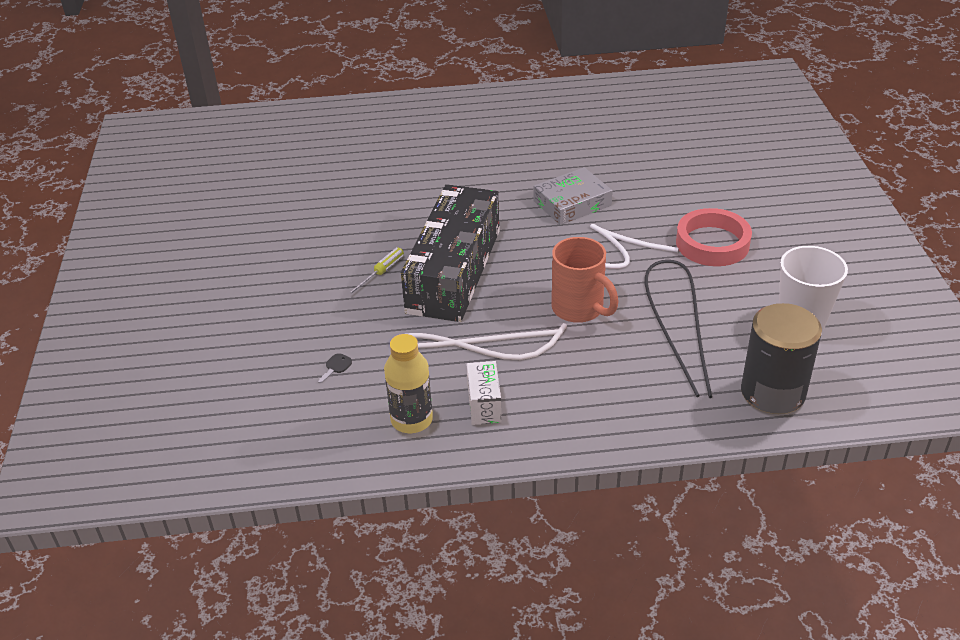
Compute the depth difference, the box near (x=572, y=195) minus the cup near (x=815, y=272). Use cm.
about 20 cm

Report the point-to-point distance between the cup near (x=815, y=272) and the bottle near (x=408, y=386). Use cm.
about 52 cm

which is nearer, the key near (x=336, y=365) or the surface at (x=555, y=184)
the key near (x=336, y=365)

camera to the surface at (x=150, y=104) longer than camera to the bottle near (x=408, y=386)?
yep

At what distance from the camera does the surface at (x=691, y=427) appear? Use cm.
about 122 cm

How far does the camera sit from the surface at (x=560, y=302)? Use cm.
about 135 cm

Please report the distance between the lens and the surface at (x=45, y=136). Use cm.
about 333 cm

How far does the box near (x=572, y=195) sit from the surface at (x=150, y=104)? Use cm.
about 233 cm

